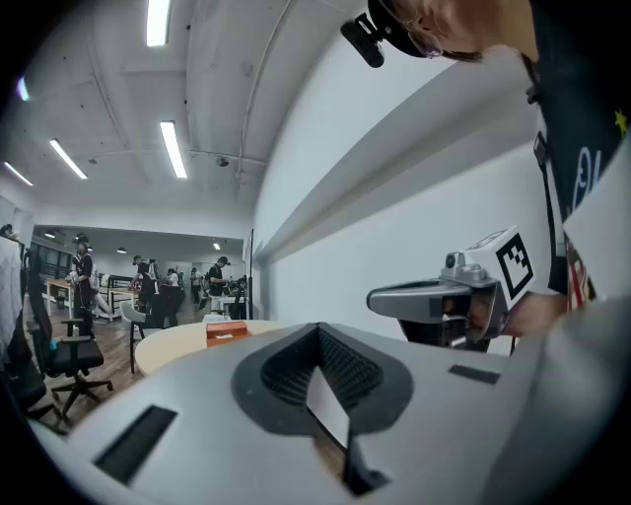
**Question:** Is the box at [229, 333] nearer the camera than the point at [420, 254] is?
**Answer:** No.

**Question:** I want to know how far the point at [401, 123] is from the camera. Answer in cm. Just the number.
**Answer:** 31

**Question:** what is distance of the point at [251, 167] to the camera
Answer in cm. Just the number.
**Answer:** 243

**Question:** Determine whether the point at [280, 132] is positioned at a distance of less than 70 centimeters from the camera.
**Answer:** No.

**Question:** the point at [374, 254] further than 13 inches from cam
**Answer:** Yes.

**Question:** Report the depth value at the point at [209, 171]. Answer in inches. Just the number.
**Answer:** 99

